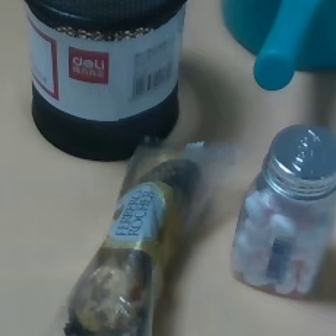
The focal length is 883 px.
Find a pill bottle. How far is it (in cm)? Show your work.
Location: (288, 231)
Endpoints: (246, 198), (335, 220)
Apparent span = √((335 - 246)² + (220 - 198)²) = 92 px
True span ≈ 3.9 cm
Depth = focal length · true span / apparent span = 883 · 3.9 / 92 = 37.4 cm
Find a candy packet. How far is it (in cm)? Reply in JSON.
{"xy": [132, 257], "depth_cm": 39.6}
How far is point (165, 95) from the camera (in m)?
0.455
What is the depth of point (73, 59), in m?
0.418
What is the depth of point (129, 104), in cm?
44.3
